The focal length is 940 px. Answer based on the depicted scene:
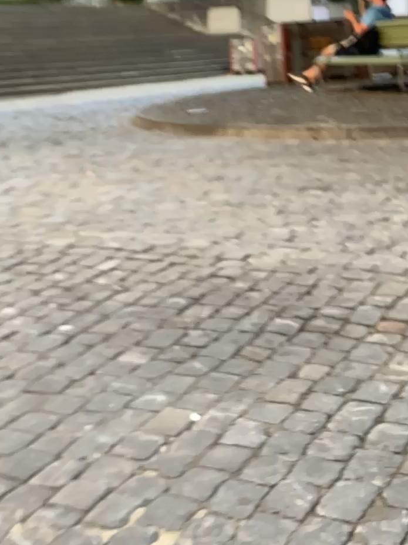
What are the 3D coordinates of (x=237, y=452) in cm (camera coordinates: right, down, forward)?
(9, 48, 251)

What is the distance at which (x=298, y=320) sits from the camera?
343 cm

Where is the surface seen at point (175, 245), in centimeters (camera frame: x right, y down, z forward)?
(-13, -12, 433)

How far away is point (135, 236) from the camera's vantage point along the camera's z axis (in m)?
4.47

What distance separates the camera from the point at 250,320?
136 inches

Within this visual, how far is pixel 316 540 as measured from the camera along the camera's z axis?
2.10 m

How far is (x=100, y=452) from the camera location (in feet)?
8.42

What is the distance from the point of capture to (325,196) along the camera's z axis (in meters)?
4.86

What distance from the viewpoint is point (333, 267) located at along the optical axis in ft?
12.9

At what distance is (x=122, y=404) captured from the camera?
286cm

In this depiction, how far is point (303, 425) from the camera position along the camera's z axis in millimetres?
2638
